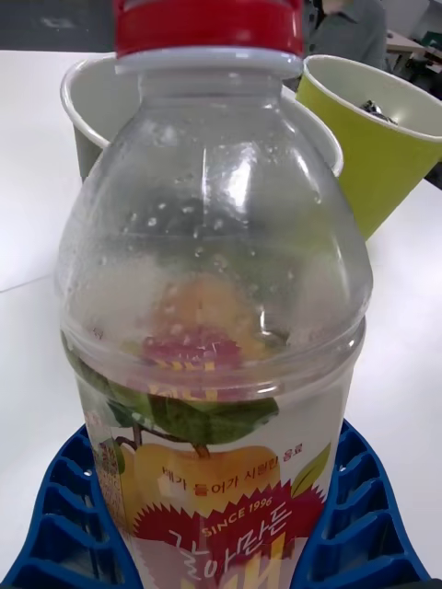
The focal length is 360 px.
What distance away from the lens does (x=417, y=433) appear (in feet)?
1.333

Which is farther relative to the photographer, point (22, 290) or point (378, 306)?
point (378, 306)

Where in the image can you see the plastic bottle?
[216,313]

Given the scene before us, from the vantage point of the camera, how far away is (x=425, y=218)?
72.3cm

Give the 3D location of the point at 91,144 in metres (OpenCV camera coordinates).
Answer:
(-0.079, -0.094, 0.222)

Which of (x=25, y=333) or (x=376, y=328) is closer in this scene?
(x=25, y=333)

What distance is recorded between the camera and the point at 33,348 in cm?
35.5

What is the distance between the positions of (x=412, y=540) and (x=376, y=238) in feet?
1.508

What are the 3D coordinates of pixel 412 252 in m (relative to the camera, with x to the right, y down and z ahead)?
(0.342, -0.077, 0.636)

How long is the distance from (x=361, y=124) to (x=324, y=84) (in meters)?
0.169

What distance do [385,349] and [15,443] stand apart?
0.431 meters

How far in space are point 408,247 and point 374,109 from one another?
0.872 feet

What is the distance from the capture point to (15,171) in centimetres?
50.6

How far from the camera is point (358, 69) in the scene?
0.484 metres

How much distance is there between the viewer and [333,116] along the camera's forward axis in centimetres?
37.3

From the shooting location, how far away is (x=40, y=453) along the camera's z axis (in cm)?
29.9

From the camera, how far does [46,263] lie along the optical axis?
0.421 m

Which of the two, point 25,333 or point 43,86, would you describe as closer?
point 25,333
